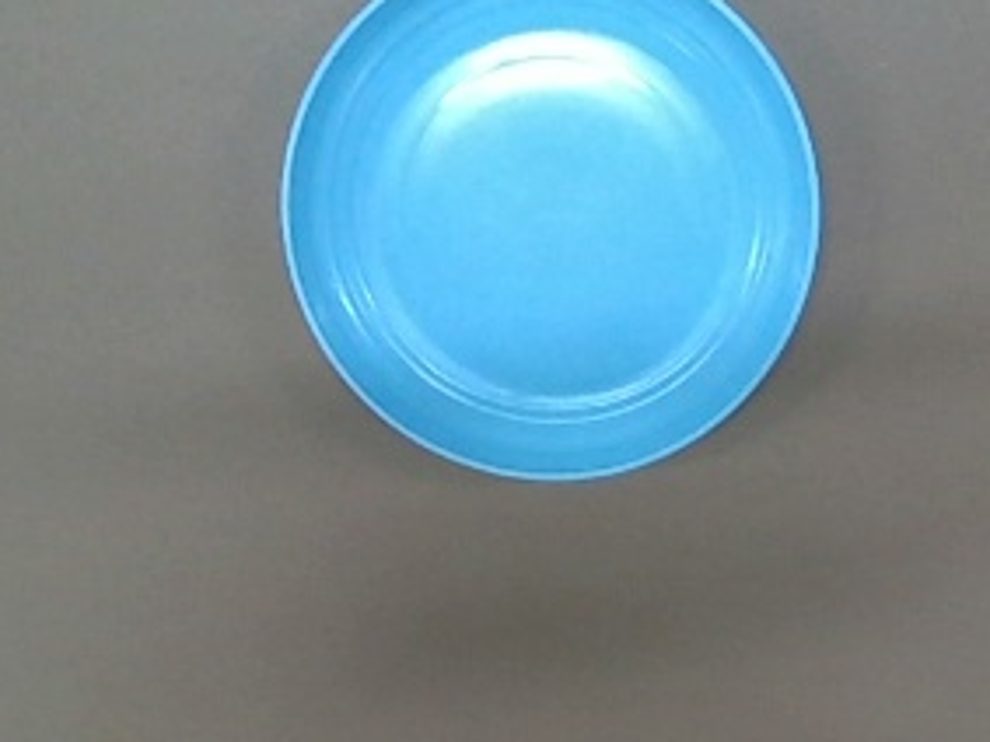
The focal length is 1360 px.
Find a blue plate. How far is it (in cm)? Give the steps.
Location: (554, 204)
Opposite edges: (281, 210), (820, 210)
Size in pixels = 820 - 281 = 539 px
Physical size: about 19.8 cm
Depth = focal length * physical size / size in pixels = 1360 * 19.8 / 539 = 50.0 cm
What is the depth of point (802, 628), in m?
0.58
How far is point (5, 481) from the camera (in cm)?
54.8
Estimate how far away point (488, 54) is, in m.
0.50
